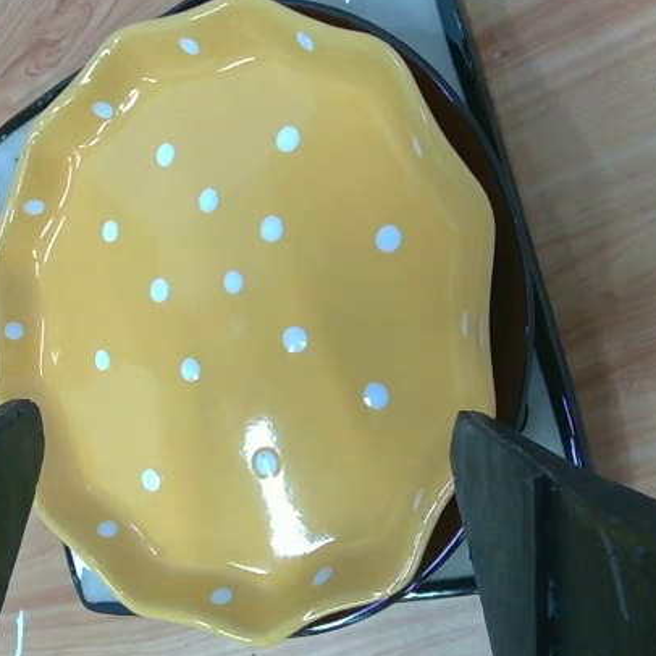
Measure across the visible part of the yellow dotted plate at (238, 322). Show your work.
Real size ≈ 19.0 cm
Edges: (138, 613), (348, 31)
Apparent size = √((348 − 138)² + (613 − 31)²) = 619 px
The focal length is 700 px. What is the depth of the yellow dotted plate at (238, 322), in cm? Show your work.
Distance from the camera = focal length × real size ÷ apparent size = 700 × 19.0 ÷ 619 = 21.5 cm
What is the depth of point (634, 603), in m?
0.074
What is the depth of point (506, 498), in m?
0.113
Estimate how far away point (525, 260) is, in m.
0.172
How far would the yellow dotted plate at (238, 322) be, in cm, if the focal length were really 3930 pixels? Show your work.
Distance from the camera = focal length × real size ÷ apparent size = 3930 × 19.0 ÷ 619 = 120.6 cm
